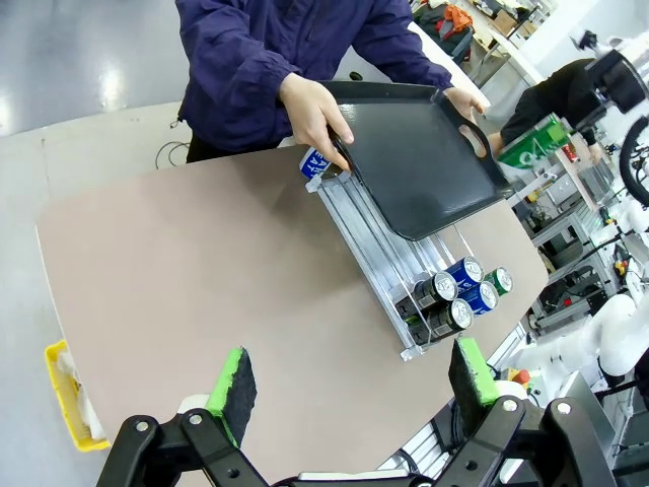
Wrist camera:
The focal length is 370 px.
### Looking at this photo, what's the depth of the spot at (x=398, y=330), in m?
0.649 meters

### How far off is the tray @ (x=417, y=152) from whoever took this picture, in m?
0.617 meters

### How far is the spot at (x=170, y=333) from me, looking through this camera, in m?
0.471 meters

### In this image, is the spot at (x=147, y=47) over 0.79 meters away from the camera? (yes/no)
yes

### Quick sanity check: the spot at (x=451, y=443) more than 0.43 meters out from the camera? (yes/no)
yes

